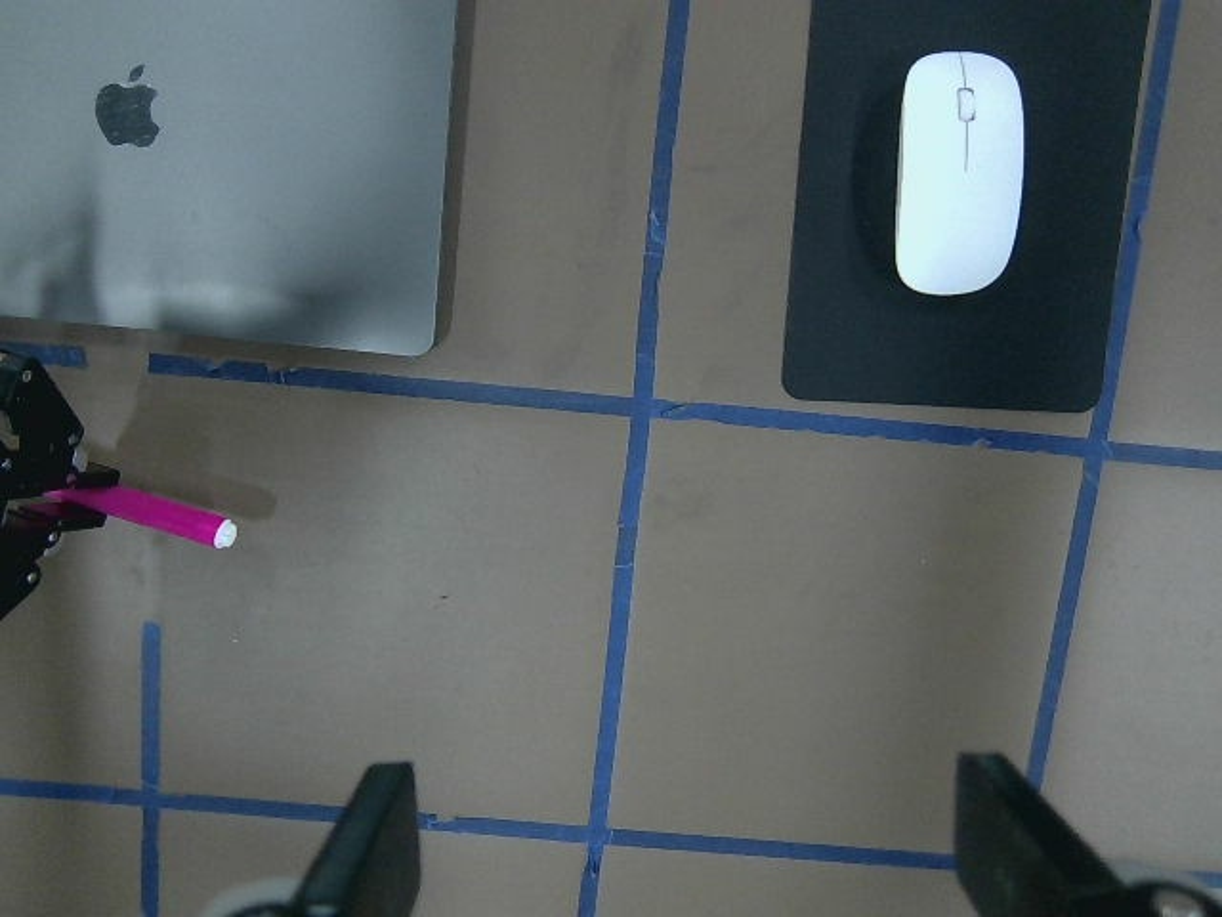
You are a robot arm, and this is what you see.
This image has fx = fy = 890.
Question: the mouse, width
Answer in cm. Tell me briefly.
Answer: My estimate is 5.9 centimetres.

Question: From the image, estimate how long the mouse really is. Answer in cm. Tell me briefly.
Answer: It's about 11.3 centimetres long.

